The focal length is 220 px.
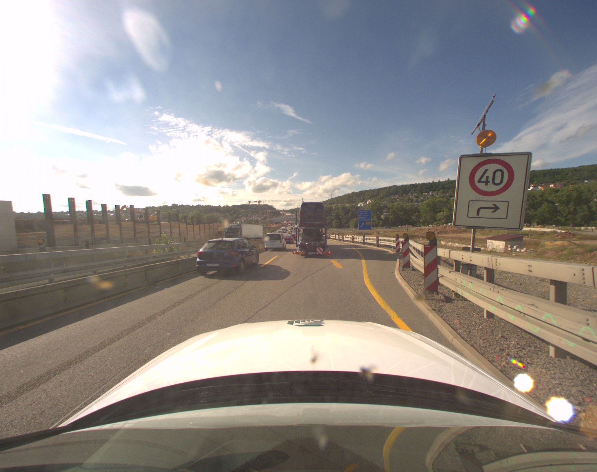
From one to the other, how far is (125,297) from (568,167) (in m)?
10.0

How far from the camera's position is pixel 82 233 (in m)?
24.7

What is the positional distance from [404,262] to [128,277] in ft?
31.5

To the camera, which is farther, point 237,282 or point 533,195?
point 237,282

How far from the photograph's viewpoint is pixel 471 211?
495cm

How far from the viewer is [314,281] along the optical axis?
23.9 ft

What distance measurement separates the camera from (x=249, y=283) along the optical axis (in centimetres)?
694

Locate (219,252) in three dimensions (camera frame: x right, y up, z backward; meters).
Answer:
(-2.82, -0.60, -8.09)

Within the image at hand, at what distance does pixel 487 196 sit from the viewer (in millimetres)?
4849

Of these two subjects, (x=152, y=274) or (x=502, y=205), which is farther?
(x=152, y=274)

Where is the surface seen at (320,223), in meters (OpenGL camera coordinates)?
(1.51, 0.83, -15.45)

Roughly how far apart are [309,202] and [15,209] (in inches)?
999

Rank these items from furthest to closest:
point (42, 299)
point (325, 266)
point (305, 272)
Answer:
point (325, 266) → point (305, 272) → point (42, 299)

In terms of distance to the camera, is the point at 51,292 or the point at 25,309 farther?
the point at 51,292

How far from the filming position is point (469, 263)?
15674 mm

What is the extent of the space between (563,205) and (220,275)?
9.04 meters

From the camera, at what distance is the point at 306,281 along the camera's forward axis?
7166 millimetres

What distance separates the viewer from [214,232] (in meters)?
63.3

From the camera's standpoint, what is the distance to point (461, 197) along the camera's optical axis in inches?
197

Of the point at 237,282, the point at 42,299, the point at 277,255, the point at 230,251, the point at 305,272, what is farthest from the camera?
the point at 277,255

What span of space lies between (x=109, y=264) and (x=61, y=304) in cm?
391

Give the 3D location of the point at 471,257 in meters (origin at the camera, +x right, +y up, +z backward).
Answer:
(14.01, -1.71, -17.88)

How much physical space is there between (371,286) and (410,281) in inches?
52.8
